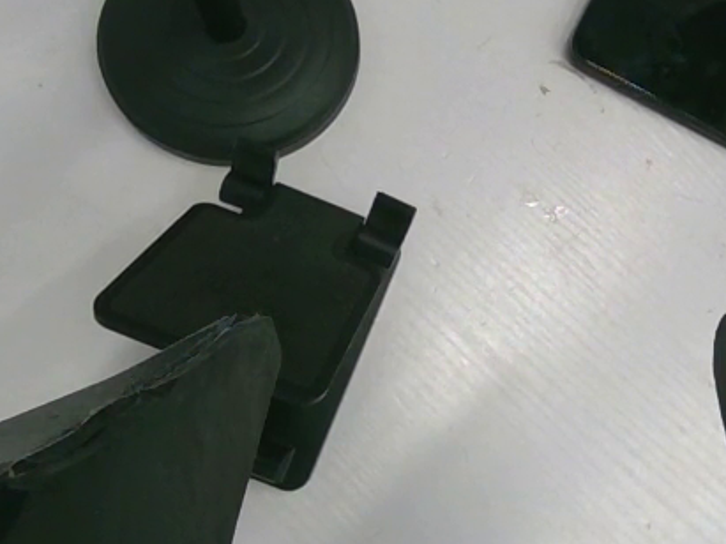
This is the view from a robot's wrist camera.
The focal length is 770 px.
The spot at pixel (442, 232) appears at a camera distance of 34.5 centimeters.
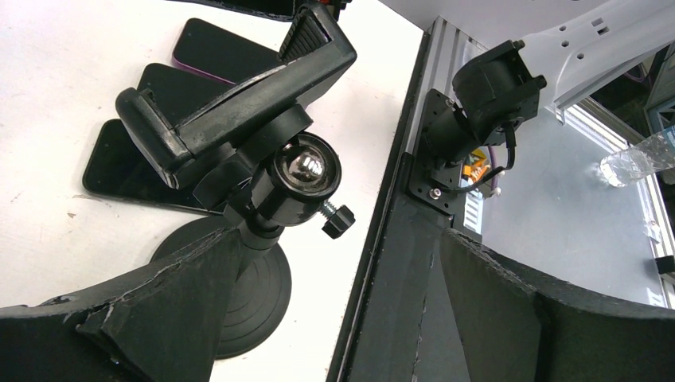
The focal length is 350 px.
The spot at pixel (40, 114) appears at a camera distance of 27.7 centimeters.
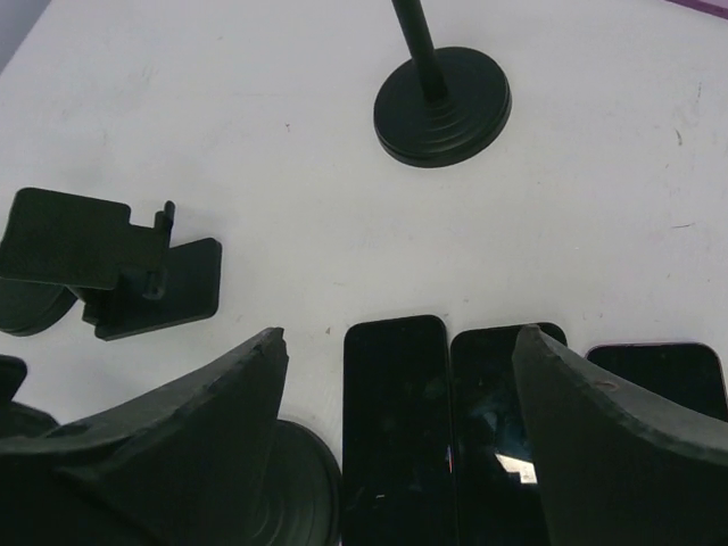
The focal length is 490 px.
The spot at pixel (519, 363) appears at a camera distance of 14.4 centimeters.
